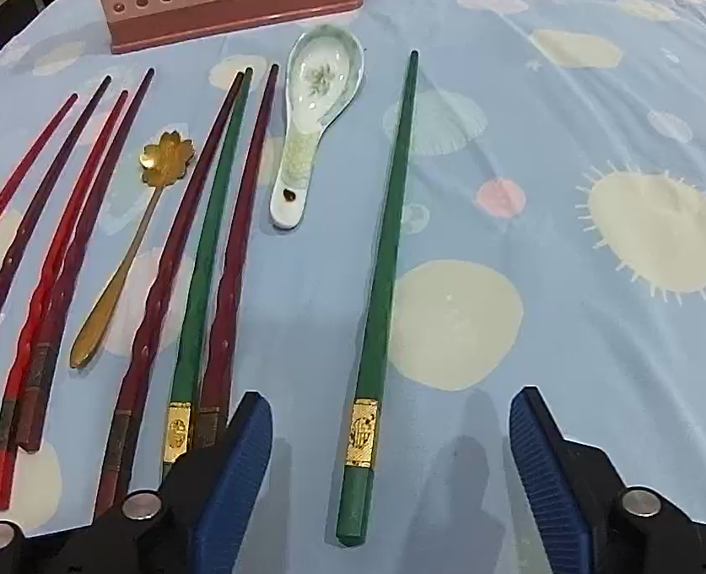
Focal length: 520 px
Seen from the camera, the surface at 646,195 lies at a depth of 0.182 metres.
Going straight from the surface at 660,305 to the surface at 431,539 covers 0.105 metres.
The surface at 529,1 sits 0.305 metres from the camera.
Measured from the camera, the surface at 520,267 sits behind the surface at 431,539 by 0.048 metres.
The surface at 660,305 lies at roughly 0.152 metres from the camera.
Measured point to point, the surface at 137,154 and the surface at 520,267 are 0.187 metres apart.
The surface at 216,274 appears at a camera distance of 0.183 metres.
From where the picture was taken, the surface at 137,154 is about 0.238 metres away.
